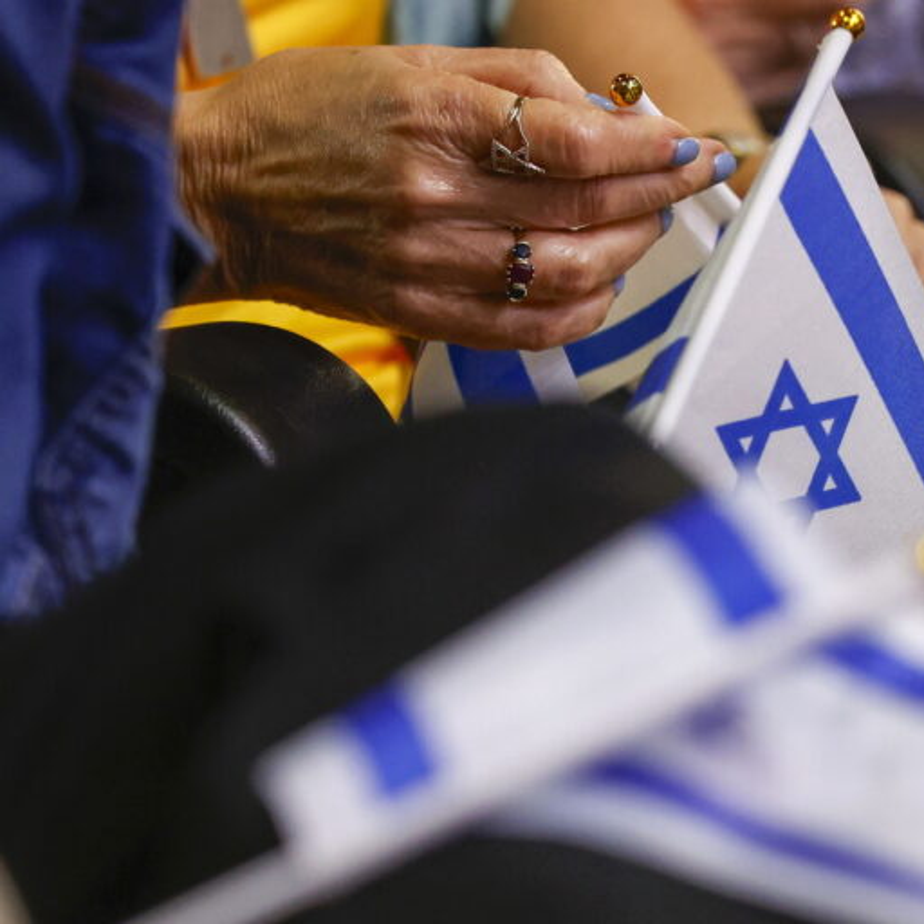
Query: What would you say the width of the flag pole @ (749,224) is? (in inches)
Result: 0.3 inches
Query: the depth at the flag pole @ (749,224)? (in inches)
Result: 30.4 inches
